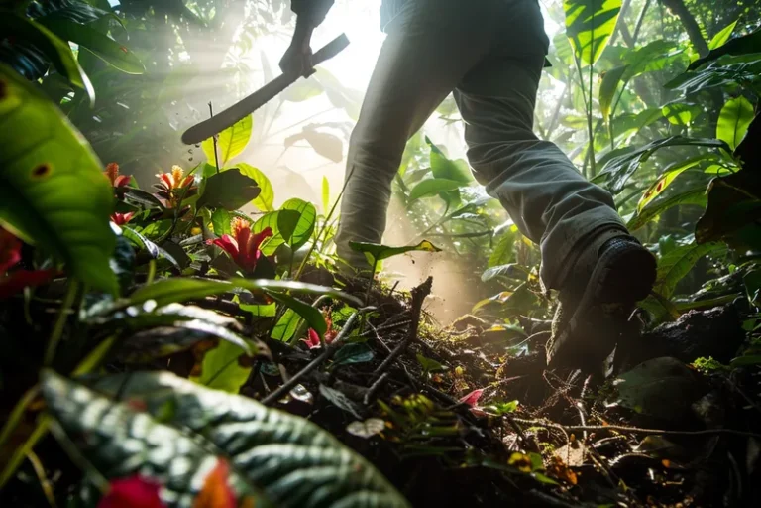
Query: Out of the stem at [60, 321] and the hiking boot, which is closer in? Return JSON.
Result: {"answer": "stem"}
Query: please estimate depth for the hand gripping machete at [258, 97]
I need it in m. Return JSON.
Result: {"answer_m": 1.239}
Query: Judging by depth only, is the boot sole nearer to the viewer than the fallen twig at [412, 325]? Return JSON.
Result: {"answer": false}
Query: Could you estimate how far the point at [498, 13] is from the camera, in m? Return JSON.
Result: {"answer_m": 1.614}
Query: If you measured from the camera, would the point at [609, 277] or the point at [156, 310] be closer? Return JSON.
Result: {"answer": "point at [156, 310]"}
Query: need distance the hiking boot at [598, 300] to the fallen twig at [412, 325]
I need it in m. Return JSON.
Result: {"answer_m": 0.514}
